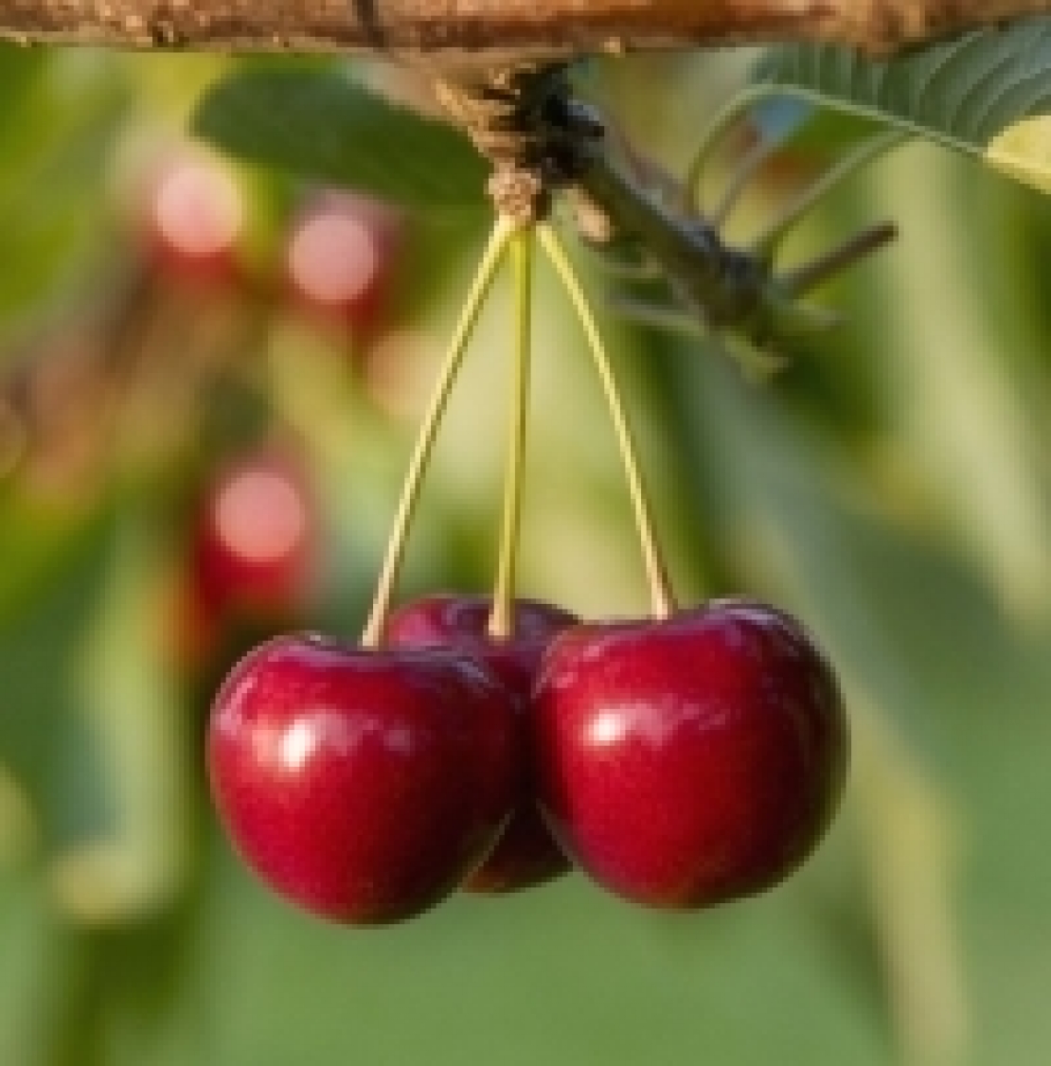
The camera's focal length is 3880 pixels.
**Which object lies further away from the lens, the blurred red cherry at [344, 259] or the cherry stem at [432, 428]? Answer in a sentence.**
The blurred red cherry is the farther one.

**Can you estimate how wide the red cherry at [689, 752] actually is (m)? Tell me briefly.**
Roughly 0.024 m.

**Grasp planning: width of the cluster of cherries at [527, 719] (m)? Tell me briefly.**
0.049 m or so.

**Depth to the green leaf at [340, 135], please. (Unit: m) Tell me briefly.**
About 0.373 m.

**How long is the cherry stem at [432, 428] physically (m)? Answer in a sentence.**
I make the cherry stem at [432, 428] about 0.037 m.

**The cluster of cherries at [527, 719] — depth (m)? Answer in a sentence.**
It's roughly 0.307 m from the lens.

